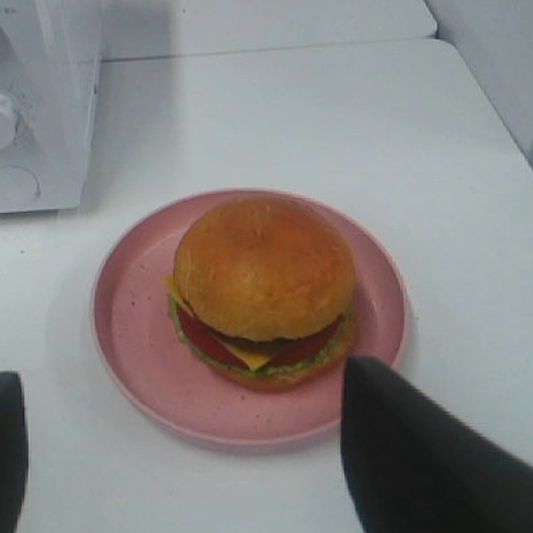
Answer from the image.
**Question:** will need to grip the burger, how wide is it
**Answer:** About 11.2 cm.

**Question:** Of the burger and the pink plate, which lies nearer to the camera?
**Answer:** The burger.

